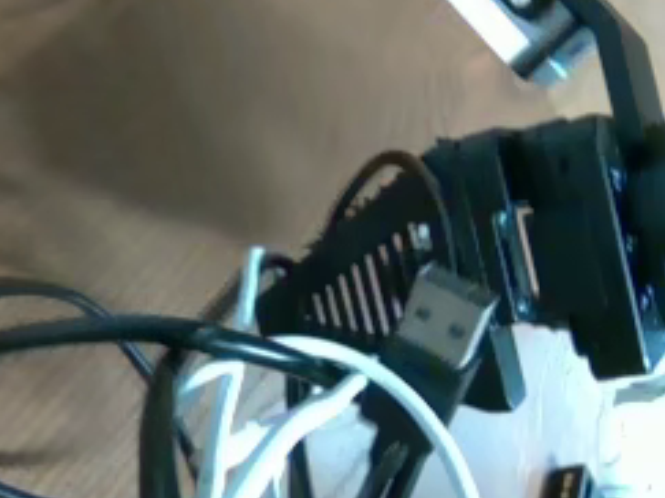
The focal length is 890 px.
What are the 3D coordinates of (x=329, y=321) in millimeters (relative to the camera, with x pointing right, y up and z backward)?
(-2, -21, -259)

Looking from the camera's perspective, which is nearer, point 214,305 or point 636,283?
point 636,283

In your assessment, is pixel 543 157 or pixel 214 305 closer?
pixel 543 157

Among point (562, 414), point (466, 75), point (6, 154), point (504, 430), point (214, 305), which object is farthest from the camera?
point (466, 75)

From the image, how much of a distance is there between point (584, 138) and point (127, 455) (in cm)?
17.9

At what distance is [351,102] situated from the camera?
53.4 cm

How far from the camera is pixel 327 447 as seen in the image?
402 millimetres

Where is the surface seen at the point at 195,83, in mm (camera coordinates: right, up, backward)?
(-64, 75, -411)

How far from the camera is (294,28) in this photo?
1.659ft

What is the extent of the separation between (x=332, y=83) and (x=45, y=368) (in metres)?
0.286

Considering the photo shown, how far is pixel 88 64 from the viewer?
355 mm

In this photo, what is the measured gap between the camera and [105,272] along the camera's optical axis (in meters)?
0.324

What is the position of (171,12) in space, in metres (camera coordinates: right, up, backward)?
(-0.075, 0.108, -0.413)

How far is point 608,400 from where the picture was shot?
746 millimetres

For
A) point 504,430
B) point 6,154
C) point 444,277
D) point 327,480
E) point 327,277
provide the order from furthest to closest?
point 504,430
point 327,480
point 6,154
point 327,277
point 444,277

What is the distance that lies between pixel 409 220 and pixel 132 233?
0.474 ft

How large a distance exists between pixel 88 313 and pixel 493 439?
0.315 meters

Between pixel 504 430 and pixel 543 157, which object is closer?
pixel 543 157

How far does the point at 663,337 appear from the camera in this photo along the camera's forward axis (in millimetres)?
246

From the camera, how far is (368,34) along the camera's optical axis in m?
0.584

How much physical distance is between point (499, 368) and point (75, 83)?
206mm

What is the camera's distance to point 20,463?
264 mm

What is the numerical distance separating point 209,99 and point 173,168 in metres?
0.052
